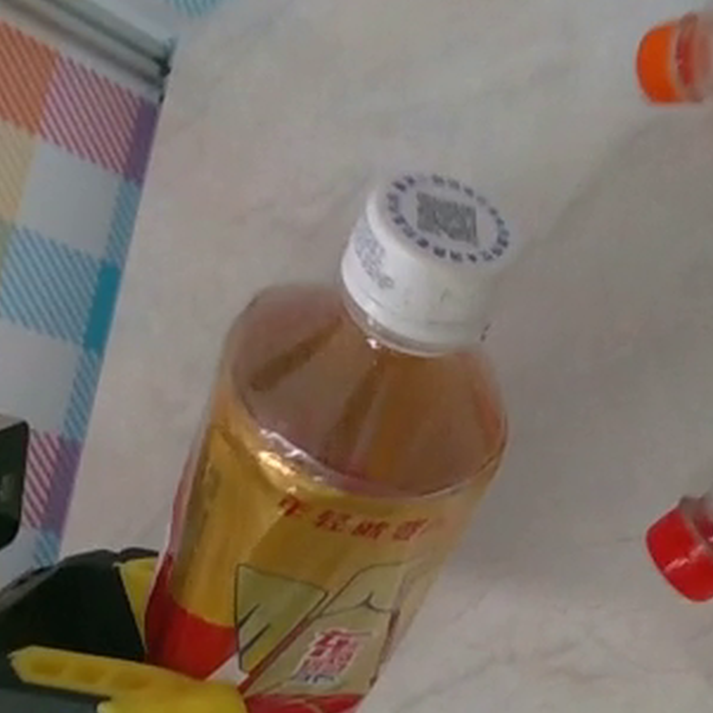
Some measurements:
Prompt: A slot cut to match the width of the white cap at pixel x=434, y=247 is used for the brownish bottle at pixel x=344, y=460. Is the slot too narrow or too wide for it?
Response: too narrow

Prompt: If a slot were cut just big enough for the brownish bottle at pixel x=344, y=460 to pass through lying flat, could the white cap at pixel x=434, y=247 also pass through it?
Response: yes

